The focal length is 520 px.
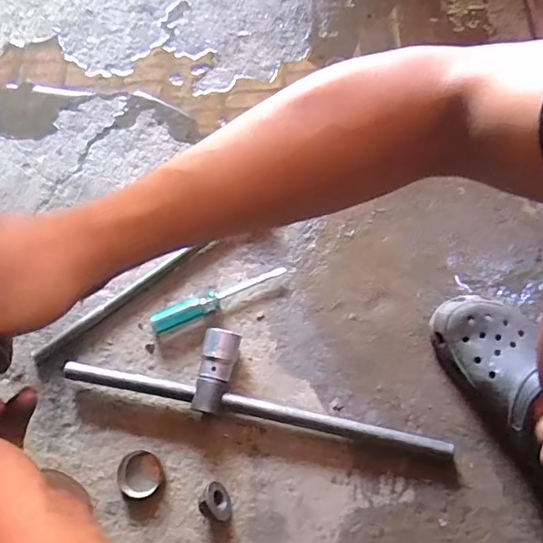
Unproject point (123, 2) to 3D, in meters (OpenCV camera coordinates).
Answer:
(-0.251, -0.456, 0.860)

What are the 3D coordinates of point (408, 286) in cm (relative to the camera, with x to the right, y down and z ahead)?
(18.2, 2.0, 69.6)

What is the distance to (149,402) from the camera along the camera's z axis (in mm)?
638

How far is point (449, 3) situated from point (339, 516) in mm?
914

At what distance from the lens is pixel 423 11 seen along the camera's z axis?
987 millimetres

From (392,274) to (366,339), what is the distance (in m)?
0.10

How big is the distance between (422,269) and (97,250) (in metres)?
0.52

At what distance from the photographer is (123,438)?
0.62 m

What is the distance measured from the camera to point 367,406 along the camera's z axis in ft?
2.10

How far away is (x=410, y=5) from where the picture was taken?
96.6 cm

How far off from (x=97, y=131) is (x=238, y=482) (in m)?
0.53

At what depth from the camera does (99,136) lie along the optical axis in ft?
2.49

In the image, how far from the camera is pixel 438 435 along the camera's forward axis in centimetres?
63.2

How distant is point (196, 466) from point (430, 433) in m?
0.28

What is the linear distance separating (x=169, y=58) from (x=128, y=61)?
0.216 feet

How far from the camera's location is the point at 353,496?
0.61 meters

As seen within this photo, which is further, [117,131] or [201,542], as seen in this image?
[117,131]

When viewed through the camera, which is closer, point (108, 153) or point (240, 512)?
point (240, 512)

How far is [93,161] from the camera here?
29.28 inches

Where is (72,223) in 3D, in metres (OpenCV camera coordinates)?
(-0.101, -0.024, 0.262)

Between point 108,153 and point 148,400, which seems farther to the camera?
point 108,153
